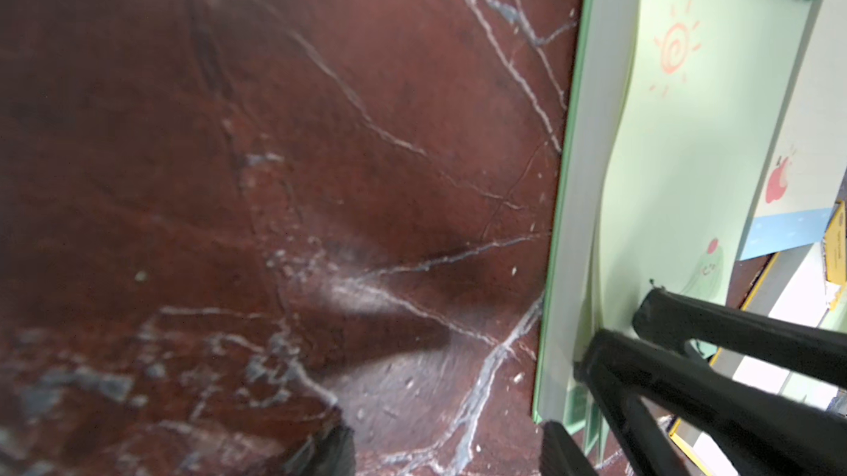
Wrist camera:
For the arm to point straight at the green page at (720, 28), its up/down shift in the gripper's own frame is 79 millimeters up.
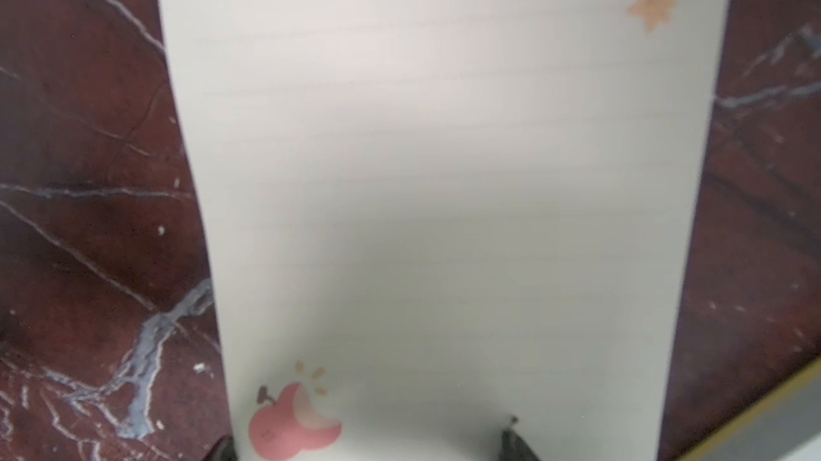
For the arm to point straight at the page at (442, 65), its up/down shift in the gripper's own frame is 76 millimeters up.
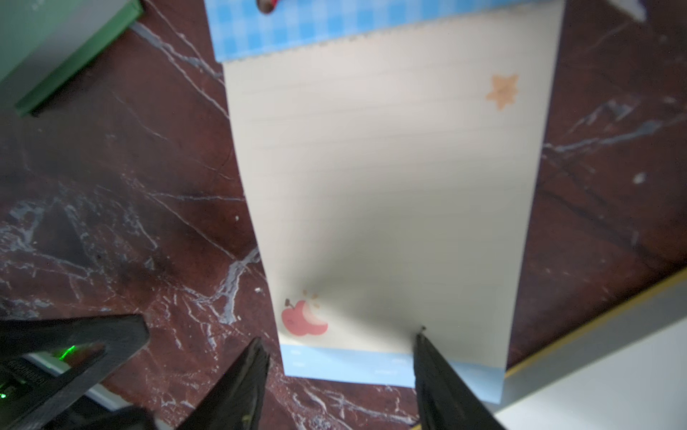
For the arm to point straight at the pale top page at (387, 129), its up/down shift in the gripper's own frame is 76 millimeters up.
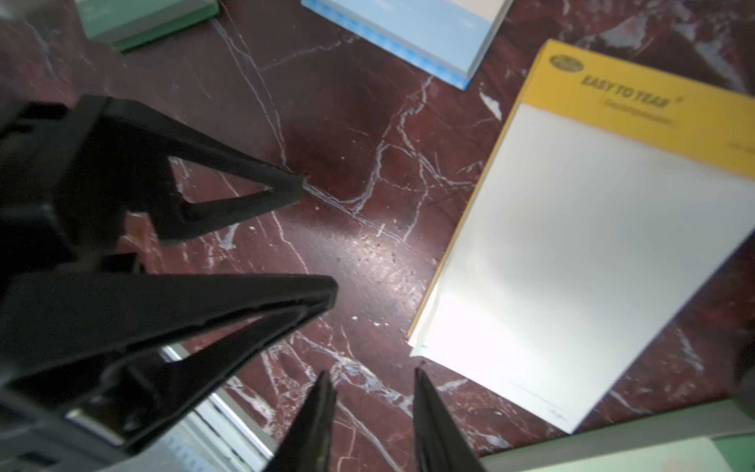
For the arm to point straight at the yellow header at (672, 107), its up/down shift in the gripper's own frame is 83 millimeters up.
